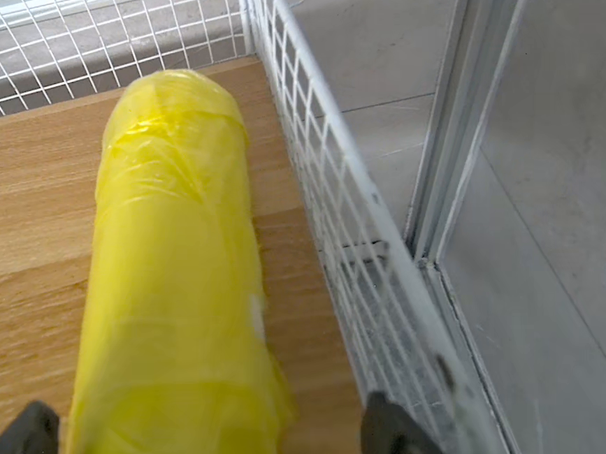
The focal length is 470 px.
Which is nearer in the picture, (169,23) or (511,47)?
(169,23)

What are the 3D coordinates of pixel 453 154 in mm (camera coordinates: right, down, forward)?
(147, -73, 505)

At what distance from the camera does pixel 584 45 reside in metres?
0.32

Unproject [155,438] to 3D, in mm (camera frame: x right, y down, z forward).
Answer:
(-30, 39, 96)

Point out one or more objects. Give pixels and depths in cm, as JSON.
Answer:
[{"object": "lone yellow roll", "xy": [176, 279], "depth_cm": 11.4}]

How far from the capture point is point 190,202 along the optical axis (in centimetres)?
12.9

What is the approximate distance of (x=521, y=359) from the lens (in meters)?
0.52

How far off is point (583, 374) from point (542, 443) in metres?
0.13

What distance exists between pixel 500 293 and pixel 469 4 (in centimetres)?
27.7

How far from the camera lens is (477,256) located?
1.844ft

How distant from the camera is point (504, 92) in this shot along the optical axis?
424 millimetres

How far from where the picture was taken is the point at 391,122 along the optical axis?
19.14 inches

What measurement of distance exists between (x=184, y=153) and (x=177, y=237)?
0.03 m

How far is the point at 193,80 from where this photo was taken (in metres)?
0.16

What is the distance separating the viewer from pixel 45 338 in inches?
6.38

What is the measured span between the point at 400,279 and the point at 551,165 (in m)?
0.34

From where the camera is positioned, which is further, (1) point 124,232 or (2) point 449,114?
(2) point 449,114

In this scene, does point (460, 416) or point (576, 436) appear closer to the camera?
point (460, 416)
